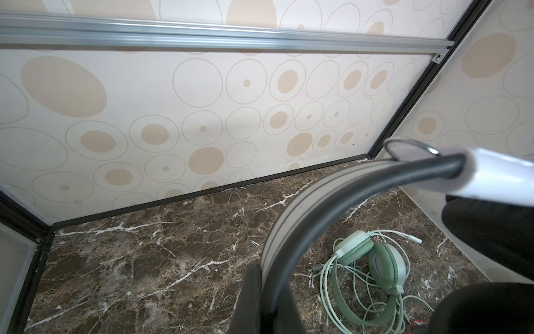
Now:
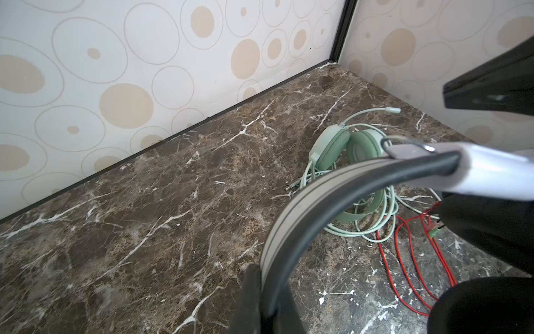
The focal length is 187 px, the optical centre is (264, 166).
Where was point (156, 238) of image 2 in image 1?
[197, 276]
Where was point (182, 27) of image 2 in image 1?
[264, 121]
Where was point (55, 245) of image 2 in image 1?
[125, 253]
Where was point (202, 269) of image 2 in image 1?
[226, 319]
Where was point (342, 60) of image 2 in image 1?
[378, 158]
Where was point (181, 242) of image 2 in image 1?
[215, 287]
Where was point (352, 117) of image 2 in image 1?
[378, 219]
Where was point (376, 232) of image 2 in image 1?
out of view
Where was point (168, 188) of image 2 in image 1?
[214, 234]
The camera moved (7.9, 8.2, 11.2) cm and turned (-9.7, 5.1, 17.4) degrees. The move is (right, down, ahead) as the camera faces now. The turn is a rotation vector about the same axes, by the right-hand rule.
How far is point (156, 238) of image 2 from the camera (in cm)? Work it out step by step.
Same point in image 1: (197, 276)
Lens distortion: small, but non-square pixels can throw off triangulation
Depth ≈ 36.6 cm
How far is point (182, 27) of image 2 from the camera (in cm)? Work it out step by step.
Same point in image 1: (264, 121)
Lens distortion: small, but non-square pixels can throw off triangulation
Depth ≈ 40.5 cm
